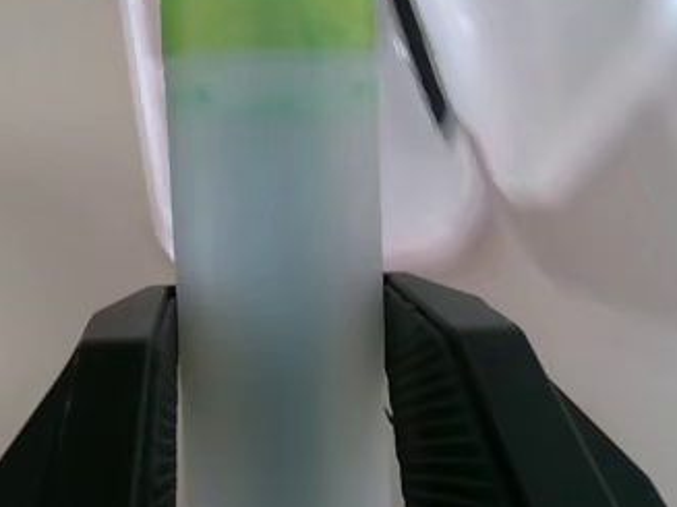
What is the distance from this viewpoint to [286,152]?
90mm

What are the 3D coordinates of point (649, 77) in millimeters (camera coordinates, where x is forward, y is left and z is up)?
(162, -58, 33)

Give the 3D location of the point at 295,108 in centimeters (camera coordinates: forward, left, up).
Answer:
(9.0, 0.5, 1.6)

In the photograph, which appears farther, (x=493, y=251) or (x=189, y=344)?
(x=493, y=251)

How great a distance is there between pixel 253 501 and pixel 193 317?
2.2 centimetres

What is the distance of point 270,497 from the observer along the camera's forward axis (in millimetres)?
94

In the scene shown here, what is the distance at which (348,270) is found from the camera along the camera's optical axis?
93 millimetres

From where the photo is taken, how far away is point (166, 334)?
0.083 meters

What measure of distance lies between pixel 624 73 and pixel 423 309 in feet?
0.336

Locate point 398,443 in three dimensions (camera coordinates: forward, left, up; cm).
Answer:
(9.4, -0.6, -2.1)

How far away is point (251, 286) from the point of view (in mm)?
91

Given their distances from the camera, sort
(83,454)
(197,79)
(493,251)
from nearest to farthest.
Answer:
(83,454)
(197,79)
(493,251)

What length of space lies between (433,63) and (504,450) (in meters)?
0.202

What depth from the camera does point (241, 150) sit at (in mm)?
90

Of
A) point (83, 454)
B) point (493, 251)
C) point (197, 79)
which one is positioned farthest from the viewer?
point (493, 251)

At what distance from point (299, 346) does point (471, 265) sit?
0.145 metres

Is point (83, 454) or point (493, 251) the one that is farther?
point (493, 251)

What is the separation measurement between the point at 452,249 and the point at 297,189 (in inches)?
5.62

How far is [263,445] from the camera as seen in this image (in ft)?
0.305

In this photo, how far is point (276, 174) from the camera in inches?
3.56

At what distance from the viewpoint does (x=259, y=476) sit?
0.307ft
